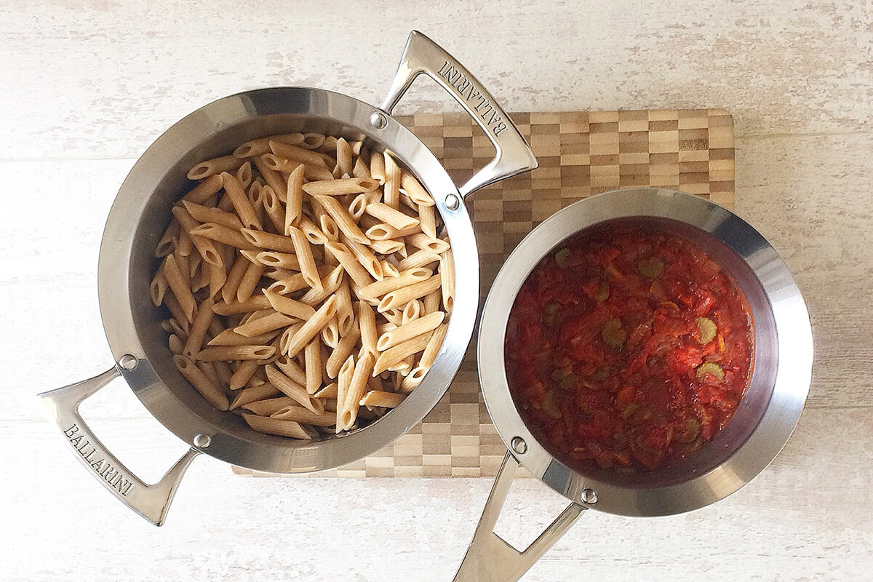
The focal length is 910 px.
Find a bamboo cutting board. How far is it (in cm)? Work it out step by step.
Position in the image: (516, 214)
Endpoints: (369, 476), (634, 113)
Size in pixels = sqrt((634 - 369)**2 + (476 - 113)**2) = 449 px
Physical size ~ 30.7 cm
Depth = focal length * physical size / size in pixels = 910 * 30.7 / 449 = 62.2 cm
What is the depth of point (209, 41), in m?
0.663
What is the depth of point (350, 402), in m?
0.588
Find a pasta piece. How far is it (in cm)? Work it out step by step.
Position in the image: (355, 391)
Endpoints: (343, 428), (368, 353)
Size in pixels = sqrt((368 - 343)**2 + (428 - 353)**2) = 79 px
Physical size ~ 5.2 cm
Depth = focal length * physical size / size in pixels = 910 * 5.2 / 79 = 59.9 cm
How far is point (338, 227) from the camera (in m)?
0.601
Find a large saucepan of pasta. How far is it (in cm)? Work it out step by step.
Position in the image: (291, 276)
Endpoints: (95, 476), (479, 84)
Size in pixels = sqrt((479 - 95)**2 + (476 - 84)**2) = 549 px
Physical size ~ 35.8 cm
Depth = focal length * physical size / size in pixels = 910 * 35.8 / 549 = 59.3 cm
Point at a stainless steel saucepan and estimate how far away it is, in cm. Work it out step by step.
Position in the image: (153, 217)
Endpoints: (84, 464), (464, 70)
Size in pixels = sqrt((464 - 84)**2 + (464 - 70)**2) = 547 px
Physical size ~ 34.6 cm
Depth = focal length * physical size / size in pixels = 910 * 34.6 / 547 = 57.6 cm
